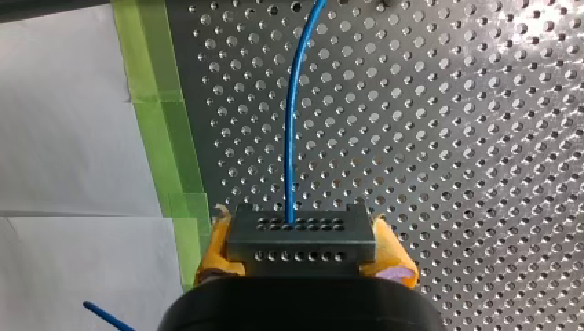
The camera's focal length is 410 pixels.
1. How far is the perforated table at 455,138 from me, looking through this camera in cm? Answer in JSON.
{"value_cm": 37.1}
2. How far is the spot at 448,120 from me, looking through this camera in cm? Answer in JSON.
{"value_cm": 36.6}
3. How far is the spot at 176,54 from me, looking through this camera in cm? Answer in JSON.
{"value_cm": 37.6}
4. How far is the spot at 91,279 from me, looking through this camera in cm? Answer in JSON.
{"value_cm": 48.2}
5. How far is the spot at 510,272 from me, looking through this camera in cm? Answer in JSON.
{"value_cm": 40.7}
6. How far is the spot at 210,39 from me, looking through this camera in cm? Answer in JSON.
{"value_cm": 36.8}
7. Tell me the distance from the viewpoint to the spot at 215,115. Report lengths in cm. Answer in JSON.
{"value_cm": 39.0}
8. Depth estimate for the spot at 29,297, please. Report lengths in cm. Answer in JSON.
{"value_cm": 50.9}
